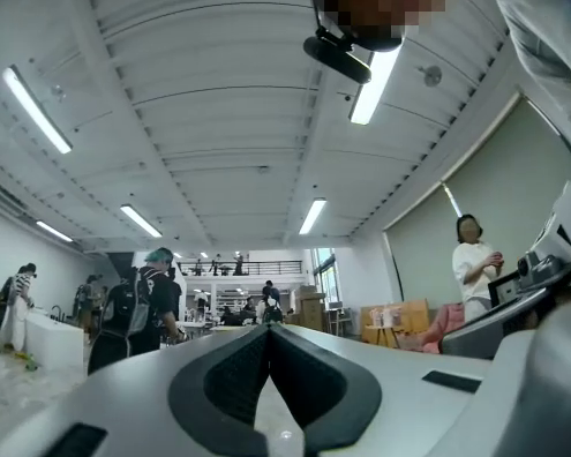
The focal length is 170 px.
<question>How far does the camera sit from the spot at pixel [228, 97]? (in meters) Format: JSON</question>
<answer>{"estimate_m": 1.41}</answer>
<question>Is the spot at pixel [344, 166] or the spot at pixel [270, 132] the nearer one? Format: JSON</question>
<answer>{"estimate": "spot at pixel [270, 132]"}</answer>
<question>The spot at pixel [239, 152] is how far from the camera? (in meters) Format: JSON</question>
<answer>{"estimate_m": 2.03}</answer>
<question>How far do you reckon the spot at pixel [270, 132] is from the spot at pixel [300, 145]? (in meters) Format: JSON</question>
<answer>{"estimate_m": 0.41}</answer>
